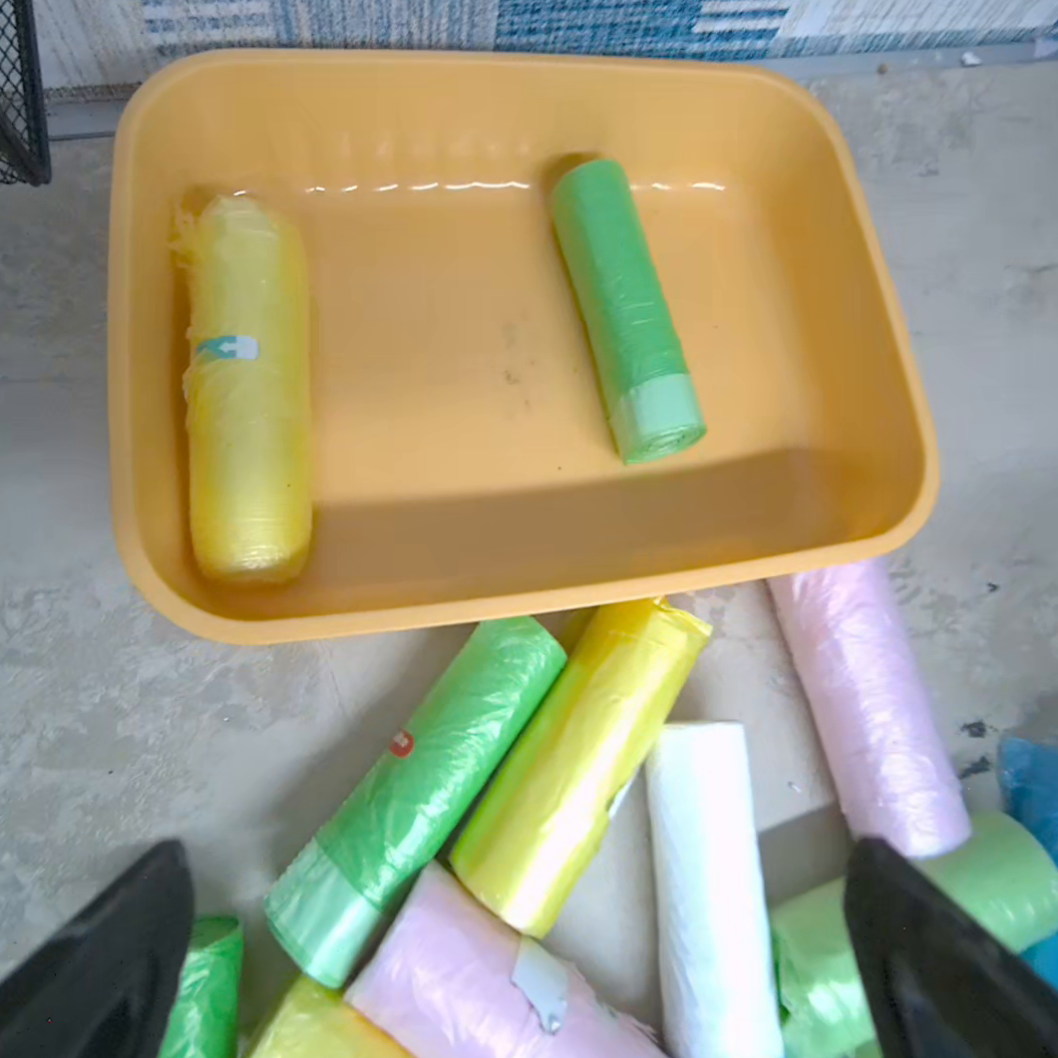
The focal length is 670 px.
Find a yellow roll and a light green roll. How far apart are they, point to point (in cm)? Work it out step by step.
Yellow roll: pixel (530, 839), depth ~ 25.9 cm
Light green roll: pixel (996, 876), depth ~ 28.6 cm
Offset in the image plane ~ 20.2 cm
Depth offset = 28.6 - 25.9 = 2.7 cm
Distance = sqrt(offset in the image plane**2 + depth offset**2) = sqrt(20.2**2 + 2.7**2) = 20.4 cm
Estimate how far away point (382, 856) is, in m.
0.249
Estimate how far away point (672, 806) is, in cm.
28.6
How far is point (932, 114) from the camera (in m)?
0.466
